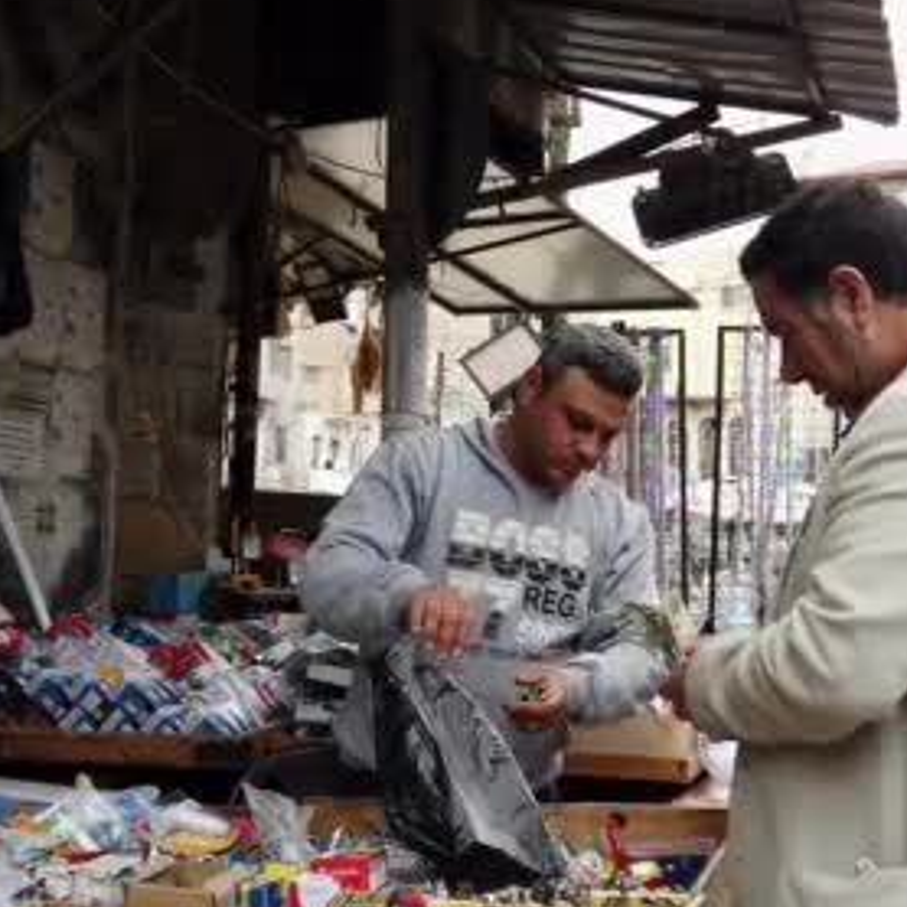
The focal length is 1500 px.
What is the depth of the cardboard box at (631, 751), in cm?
376.4
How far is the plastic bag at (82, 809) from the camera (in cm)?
279.5
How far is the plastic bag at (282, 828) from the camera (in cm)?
290.0
